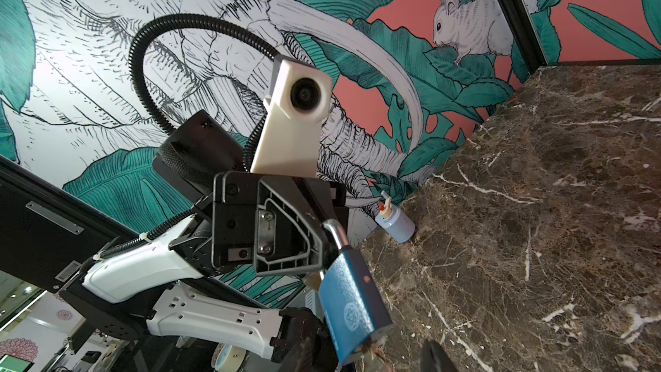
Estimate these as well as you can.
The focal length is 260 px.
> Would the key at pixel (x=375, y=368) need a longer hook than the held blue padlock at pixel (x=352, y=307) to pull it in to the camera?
yes
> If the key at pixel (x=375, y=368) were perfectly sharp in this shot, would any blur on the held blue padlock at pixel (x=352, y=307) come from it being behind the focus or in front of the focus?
in front of the focus
